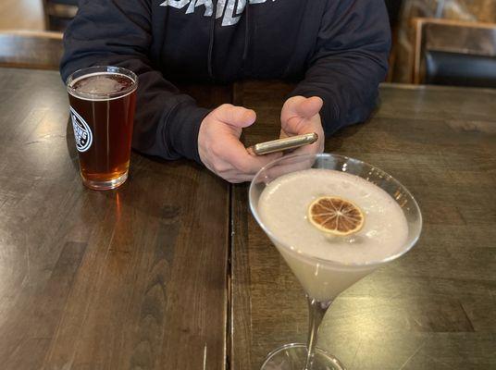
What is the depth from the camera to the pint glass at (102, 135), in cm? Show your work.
Opposite edges: (102, 65), (102, 190)
True span across the view ≈ 19.7 cm
Span in pixels = 190 - 65 = 125 px
Focal length ≈ 490 px
Distance from the camera = focal length · true span / span in pixels = 490 · 19.7 / 125 = 77.2 cm
